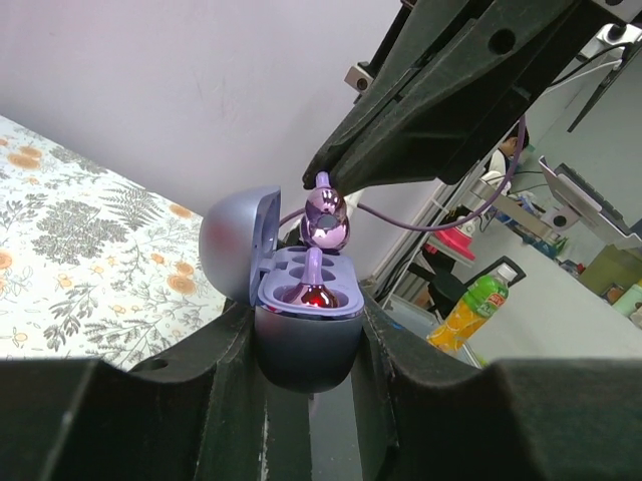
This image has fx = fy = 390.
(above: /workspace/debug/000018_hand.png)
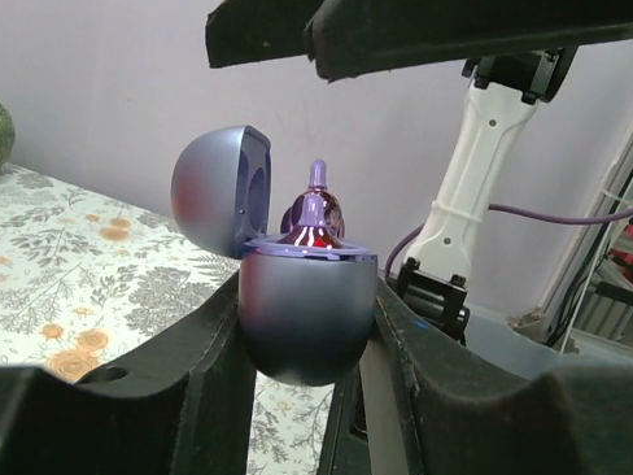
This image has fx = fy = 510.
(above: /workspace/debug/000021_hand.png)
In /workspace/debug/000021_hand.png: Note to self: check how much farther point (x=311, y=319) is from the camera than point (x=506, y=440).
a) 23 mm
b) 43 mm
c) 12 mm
b
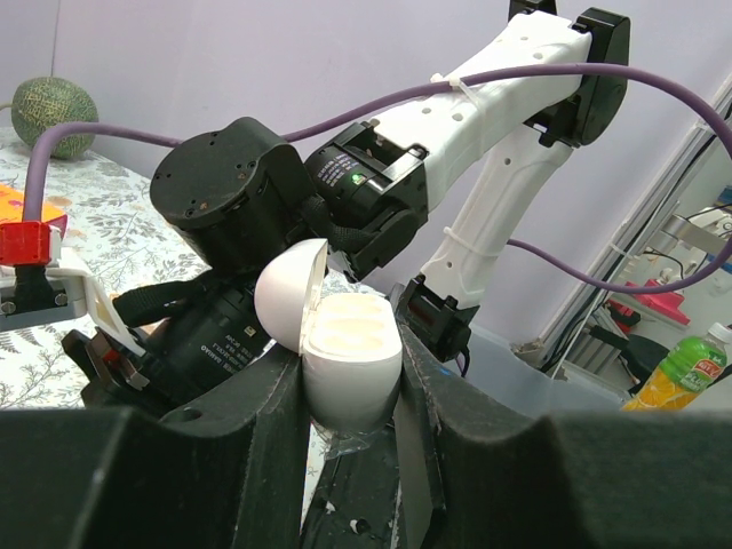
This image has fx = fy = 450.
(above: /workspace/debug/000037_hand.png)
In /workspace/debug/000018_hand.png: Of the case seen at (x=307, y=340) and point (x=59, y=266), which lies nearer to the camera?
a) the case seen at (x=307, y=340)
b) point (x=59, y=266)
a
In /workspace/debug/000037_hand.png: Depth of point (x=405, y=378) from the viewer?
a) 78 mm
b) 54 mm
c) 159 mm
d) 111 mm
d
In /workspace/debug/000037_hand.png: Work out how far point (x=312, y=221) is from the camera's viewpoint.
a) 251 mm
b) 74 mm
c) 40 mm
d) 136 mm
a
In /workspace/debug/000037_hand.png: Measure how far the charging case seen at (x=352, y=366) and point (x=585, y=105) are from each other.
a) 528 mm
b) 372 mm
b
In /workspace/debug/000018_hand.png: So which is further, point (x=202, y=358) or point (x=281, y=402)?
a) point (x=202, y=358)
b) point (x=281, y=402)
b
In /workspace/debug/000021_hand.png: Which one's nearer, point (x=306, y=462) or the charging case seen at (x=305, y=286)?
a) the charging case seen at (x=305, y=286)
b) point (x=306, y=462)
a
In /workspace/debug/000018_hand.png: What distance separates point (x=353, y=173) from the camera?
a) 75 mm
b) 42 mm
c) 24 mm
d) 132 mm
d
